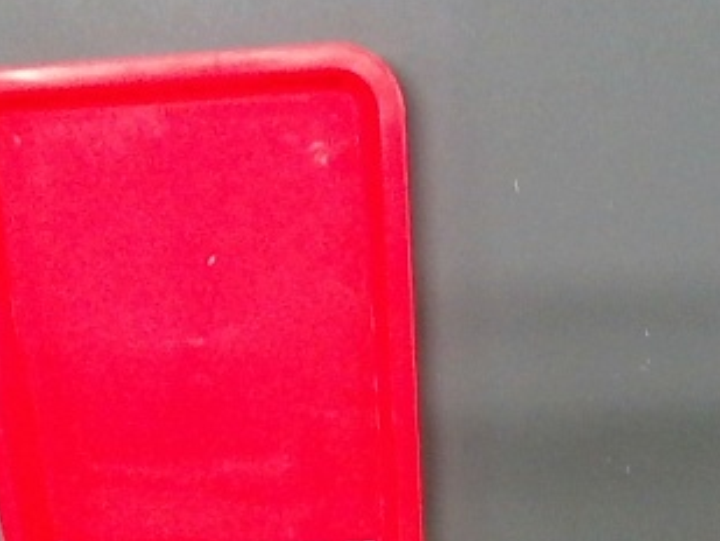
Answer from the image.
i need the depth for the point at 145,50
Report lengths in cm. Roughly is fine.
Answer:
about 51 centimeters
What's the camera's distance to the point at 581,190? Report lengths in cm. Roughly is fine.
Answer:
about 52 centimeters
What's the depth to the point at 99,199? Report lengths in cm. Roughly is fine.
Answer:
about 53 centimeters
How much is the distance from the point at 392,462 to the point at 99,199? Report lengths in cm. Roughly is fine.
Answer:
about 23 centimeters
distance camera the point at 392,462
Report lengths in cm. Roughly is fine.
Answer:
about 54 centimeters
